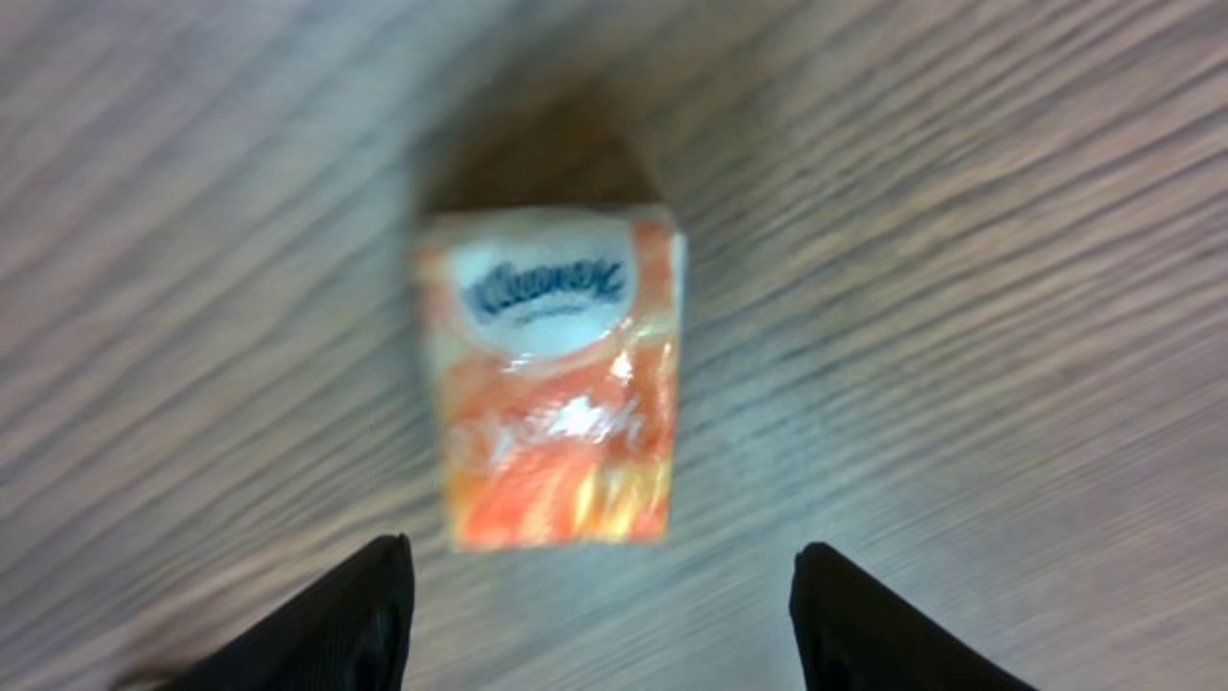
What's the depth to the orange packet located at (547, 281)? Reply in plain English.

Roughly 4.5 in.

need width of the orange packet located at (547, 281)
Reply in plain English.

About 1.9 in.

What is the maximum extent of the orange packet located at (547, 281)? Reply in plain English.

Roughly 2.7 in at its longest.

